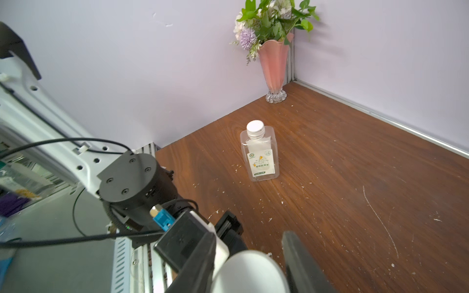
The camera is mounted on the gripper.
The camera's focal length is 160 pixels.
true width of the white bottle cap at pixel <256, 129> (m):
0.039
